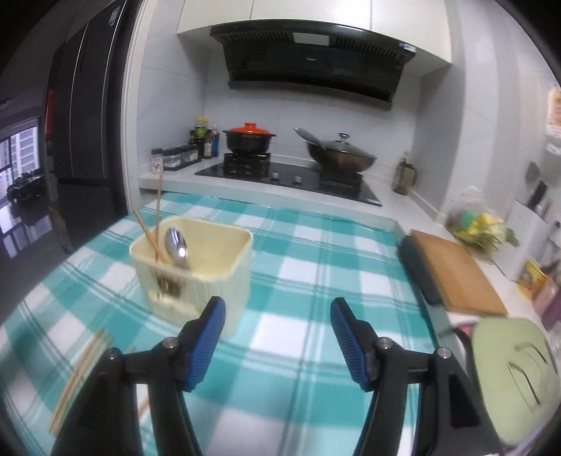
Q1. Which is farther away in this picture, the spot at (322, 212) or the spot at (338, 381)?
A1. Looks like the spot at (322, 212).

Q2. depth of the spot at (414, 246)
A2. 469 mm from the camera.

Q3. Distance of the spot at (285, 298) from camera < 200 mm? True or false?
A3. False.

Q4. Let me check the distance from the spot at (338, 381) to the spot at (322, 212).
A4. ~529 mm

